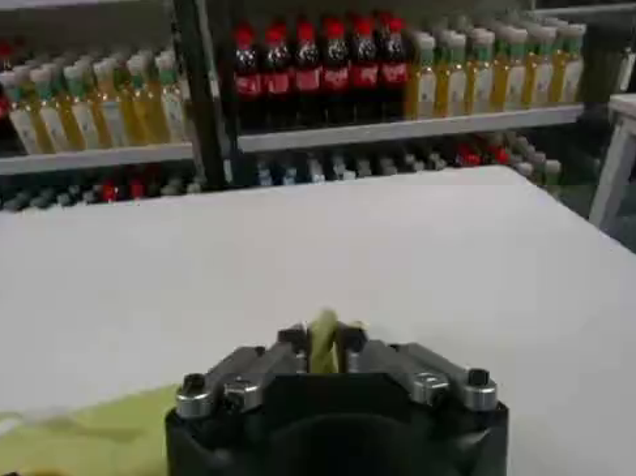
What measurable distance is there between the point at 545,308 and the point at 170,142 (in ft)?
3.113

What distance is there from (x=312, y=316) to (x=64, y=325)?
0.223 meters

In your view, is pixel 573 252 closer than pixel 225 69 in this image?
Yes

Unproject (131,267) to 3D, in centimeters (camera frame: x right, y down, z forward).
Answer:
(-20.1, 3.2, 46.0)

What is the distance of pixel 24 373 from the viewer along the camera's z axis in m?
0.332

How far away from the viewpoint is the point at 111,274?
45.1cm

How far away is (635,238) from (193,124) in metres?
1.839

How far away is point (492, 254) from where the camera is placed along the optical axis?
17.52 inches

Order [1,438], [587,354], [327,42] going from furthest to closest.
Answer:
1. [327,42]
2. [587,354]
3. [1,438]

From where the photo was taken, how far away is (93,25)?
1.199 metres

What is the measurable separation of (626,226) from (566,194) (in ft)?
3.040

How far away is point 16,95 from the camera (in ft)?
3.296

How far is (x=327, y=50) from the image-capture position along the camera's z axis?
1.031 m

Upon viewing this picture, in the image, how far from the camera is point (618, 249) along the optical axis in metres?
0.442

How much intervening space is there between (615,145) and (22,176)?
1.590 meters

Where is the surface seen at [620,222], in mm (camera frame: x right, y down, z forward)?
(1350, -70, 1930)

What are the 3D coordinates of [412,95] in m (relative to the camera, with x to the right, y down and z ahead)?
(0.234, -0.354, 1.087)

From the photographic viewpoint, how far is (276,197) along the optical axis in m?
0.597

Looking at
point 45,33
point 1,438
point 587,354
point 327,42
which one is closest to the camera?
point 1,438

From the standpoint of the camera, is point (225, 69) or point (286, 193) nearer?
point (286, 193)

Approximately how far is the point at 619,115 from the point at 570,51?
0.218 metres

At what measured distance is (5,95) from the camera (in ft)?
3.328

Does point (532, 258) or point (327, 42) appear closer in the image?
point (532, 258)
